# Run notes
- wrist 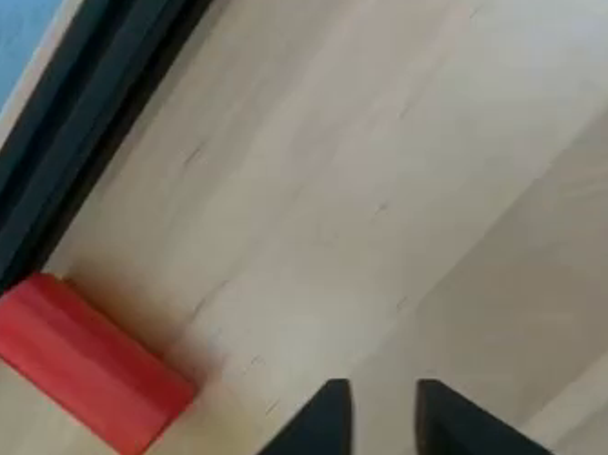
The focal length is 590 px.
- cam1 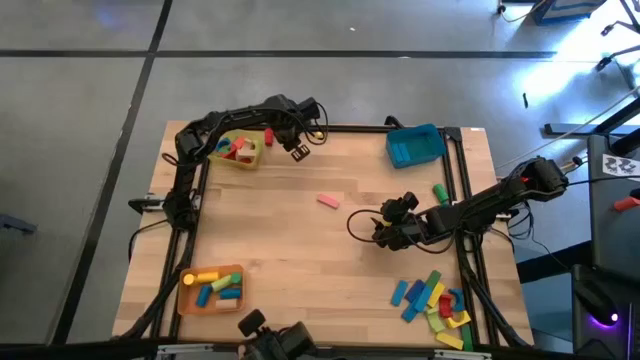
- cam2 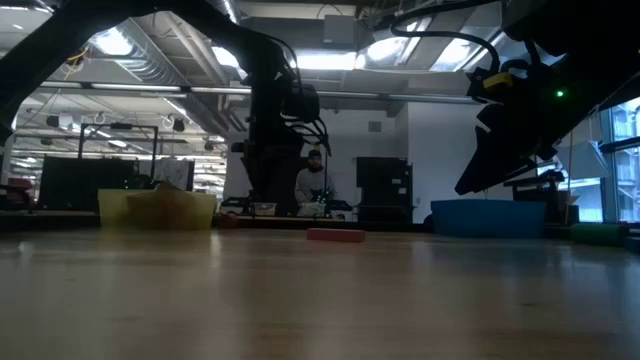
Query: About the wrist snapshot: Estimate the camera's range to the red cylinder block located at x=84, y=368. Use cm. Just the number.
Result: 17.5
